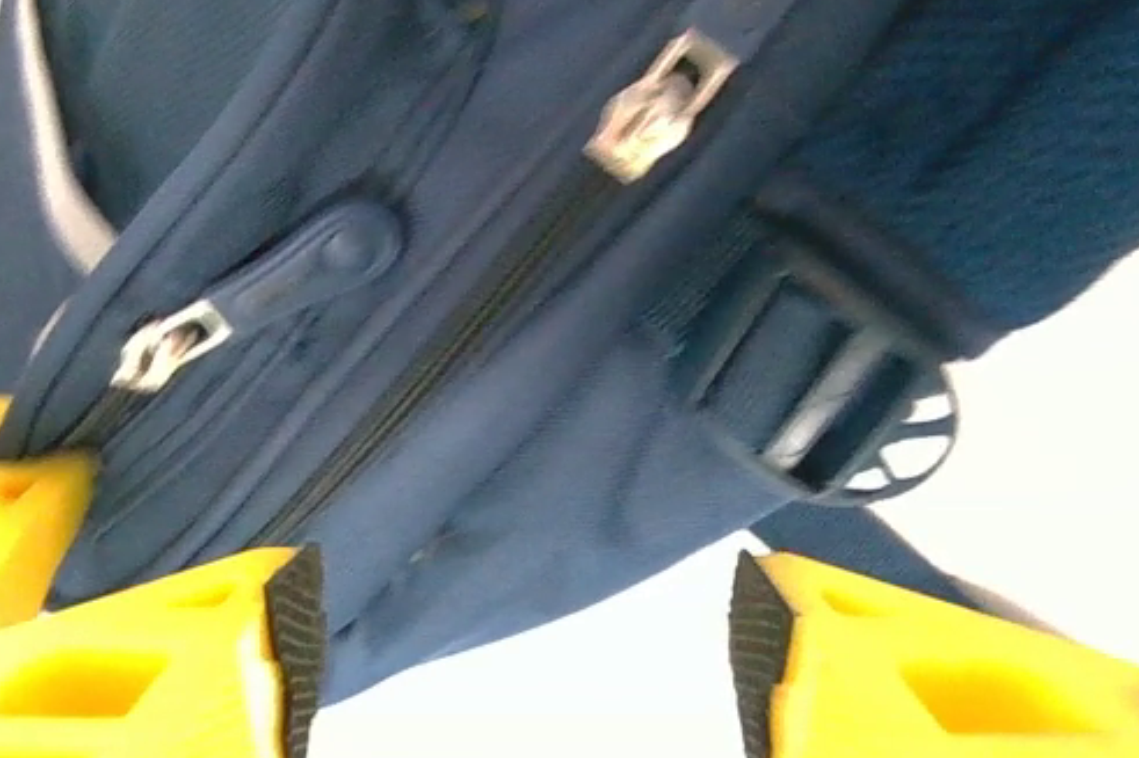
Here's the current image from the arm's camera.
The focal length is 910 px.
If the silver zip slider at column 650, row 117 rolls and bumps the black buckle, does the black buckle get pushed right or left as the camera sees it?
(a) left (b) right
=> b
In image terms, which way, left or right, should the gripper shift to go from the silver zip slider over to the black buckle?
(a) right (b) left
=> a
